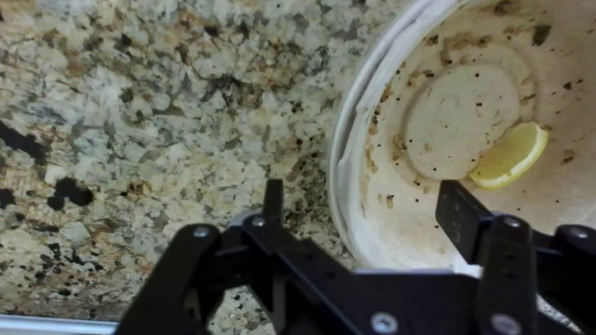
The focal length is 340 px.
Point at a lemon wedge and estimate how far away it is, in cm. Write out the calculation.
Position in the image: (509, 156)
Endpoints: (496, 142), (525, 171)
Apparent size = √((525 - 496)² + (171 - 142)²) = 41 px
Real size ≈ 2.6 cm
Distance from the camera = focal length × real size / apparent size = 340 × 2.6 / 41 = 21.6 cm
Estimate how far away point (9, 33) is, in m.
0.181
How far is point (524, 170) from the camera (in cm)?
22.8
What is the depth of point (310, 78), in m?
0.213
